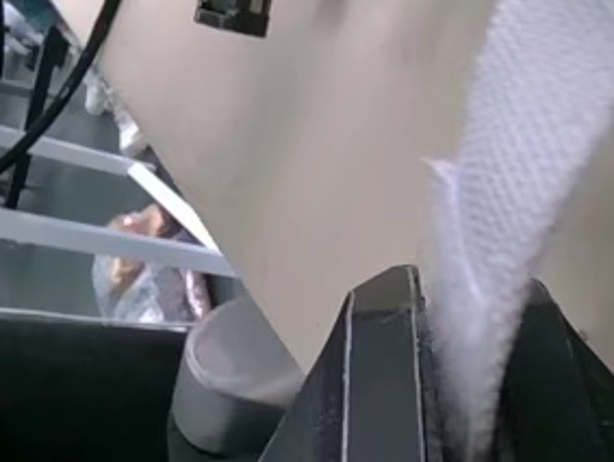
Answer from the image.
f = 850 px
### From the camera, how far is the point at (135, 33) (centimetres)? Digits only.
28.7

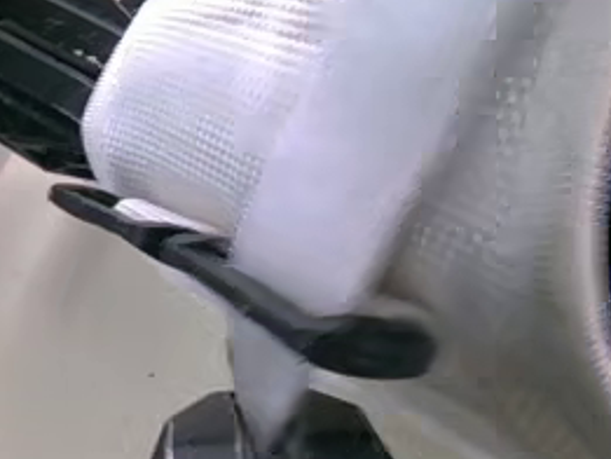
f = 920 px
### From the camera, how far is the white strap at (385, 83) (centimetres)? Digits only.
6.9

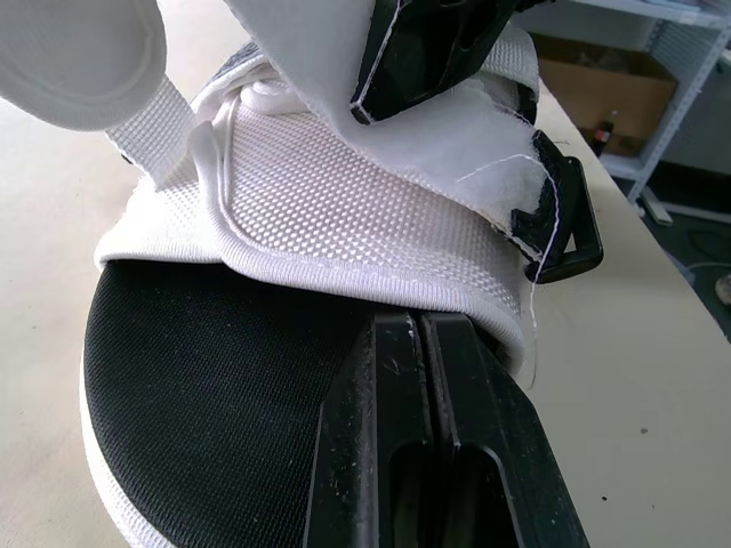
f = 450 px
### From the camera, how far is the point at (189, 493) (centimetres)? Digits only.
7.9

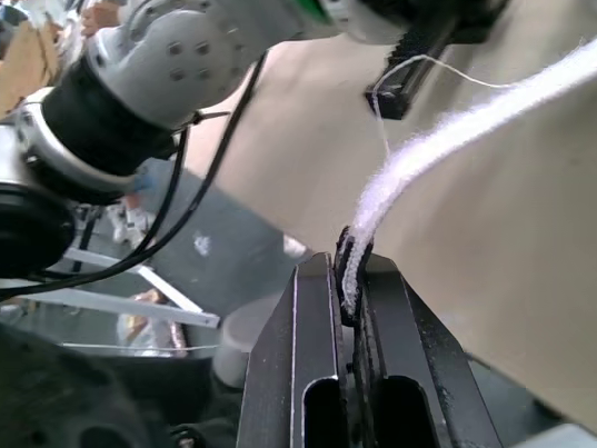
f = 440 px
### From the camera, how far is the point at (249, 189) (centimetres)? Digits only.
24.8

